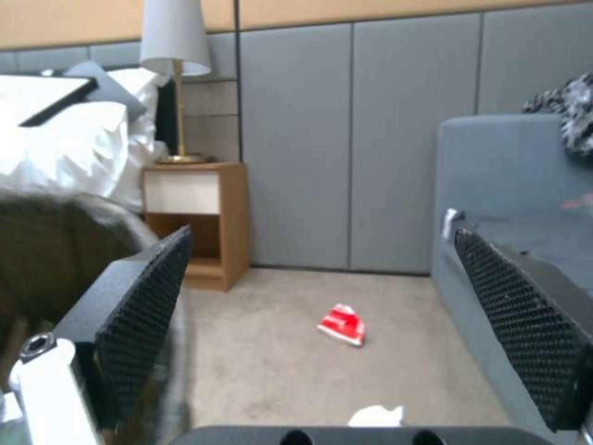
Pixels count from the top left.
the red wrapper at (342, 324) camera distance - 103.3cm
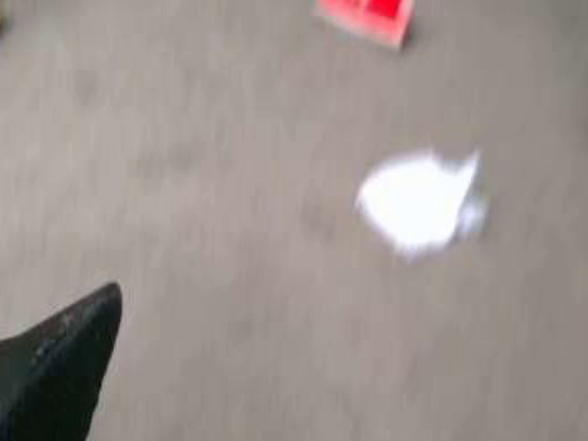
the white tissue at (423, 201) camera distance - 55.3cm
